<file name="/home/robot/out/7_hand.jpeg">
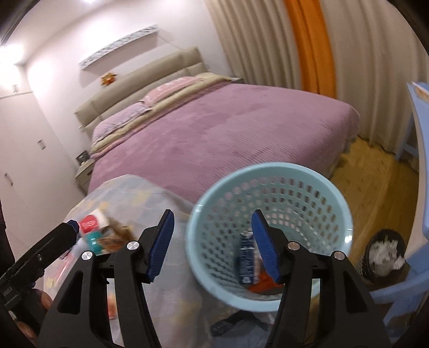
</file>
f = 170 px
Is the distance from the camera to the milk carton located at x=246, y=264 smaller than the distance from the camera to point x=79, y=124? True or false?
True
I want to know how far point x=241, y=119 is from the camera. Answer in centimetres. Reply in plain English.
Approximately 88.5 cm.
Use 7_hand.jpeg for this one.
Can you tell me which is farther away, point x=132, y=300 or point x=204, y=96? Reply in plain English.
The farther one is point x=204, y=96.
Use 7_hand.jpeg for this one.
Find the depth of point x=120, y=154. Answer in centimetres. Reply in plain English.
I'd say 116.2 cm.
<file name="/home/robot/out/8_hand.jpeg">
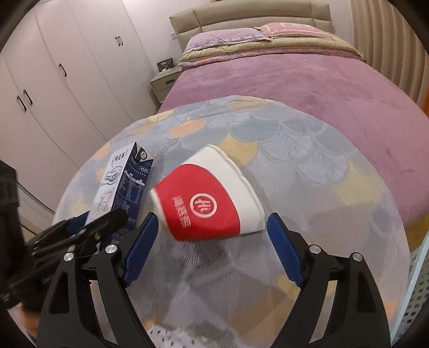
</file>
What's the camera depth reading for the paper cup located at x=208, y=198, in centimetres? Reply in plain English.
About 12.0 cm.
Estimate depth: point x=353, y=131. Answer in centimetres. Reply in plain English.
Looks like 37.0 cm.
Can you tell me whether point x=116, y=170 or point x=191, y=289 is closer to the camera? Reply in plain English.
It looks like point x=191, y=289 is nearer.
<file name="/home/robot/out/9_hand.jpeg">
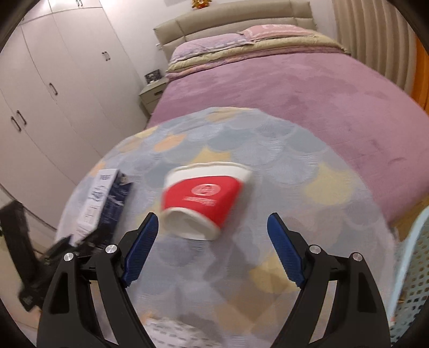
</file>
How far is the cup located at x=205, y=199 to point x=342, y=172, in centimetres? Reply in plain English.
Approximately 14.7 cm.
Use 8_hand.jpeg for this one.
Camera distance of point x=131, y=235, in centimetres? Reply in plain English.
Estimated at 8.3 cm.
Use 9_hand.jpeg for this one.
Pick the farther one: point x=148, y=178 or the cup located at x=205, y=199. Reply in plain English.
It would be point x=148, y=178.
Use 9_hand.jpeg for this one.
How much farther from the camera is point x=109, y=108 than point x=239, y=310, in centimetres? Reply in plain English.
My estimate is 116.5 cm.
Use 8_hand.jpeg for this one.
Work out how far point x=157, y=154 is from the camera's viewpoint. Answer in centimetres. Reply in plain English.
It's 22.0 cm away.
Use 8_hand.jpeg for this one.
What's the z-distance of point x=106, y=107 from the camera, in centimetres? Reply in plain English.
Depth: 109.2 cm.
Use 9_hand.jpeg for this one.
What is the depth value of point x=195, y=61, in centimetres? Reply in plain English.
Point x=195, y=61 sits about 110.3 cm away.
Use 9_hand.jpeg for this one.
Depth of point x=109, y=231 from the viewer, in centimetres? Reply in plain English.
About 17.1 cm.
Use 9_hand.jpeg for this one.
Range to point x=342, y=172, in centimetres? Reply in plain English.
It's roughly 13.9 cm from the lens.
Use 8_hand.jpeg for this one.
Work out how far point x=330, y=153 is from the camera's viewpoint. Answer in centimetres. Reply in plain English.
14.4 cm or so.
